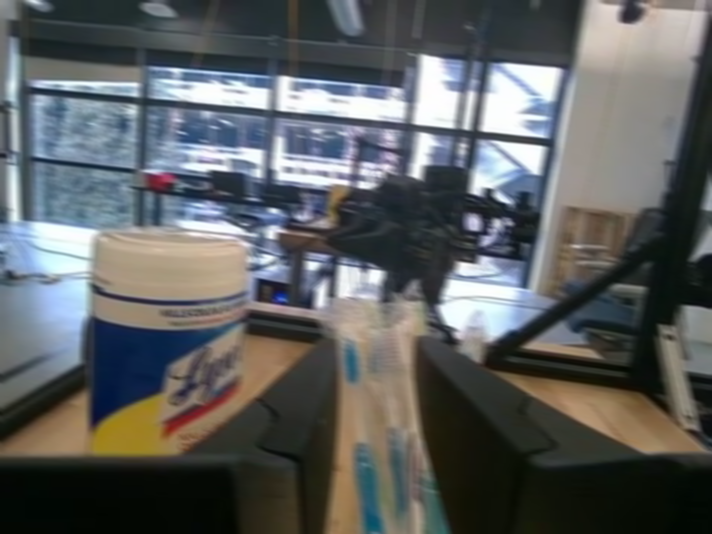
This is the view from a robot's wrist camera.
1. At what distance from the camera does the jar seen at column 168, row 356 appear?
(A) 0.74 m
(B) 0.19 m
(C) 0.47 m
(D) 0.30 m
D
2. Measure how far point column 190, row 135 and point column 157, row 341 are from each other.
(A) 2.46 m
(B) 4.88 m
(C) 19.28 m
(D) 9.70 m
B
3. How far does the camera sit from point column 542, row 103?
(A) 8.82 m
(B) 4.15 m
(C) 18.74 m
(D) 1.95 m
B
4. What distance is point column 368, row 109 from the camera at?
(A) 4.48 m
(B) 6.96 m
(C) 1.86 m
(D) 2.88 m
A
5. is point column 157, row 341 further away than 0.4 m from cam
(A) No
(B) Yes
A
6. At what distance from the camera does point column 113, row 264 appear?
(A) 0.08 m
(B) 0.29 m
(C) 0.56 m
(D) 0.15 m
B
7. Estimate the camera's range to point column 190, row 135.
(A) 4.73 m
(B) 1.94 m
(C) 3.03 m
A
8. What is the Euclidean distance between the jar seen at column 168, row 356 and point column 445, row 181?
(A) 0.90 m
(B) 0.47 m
B
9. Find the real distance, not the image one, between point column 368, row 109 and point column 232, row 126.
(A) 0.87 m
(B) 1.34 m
B
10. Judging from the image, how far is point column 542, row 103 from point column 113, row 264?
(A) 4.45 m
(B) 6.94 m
A
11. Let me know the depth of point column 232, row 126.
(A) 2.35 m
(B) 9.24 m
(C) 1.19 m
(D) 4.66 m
D
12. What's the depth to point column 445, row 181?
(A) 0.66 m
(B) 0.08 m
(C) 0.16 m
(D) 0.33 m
A
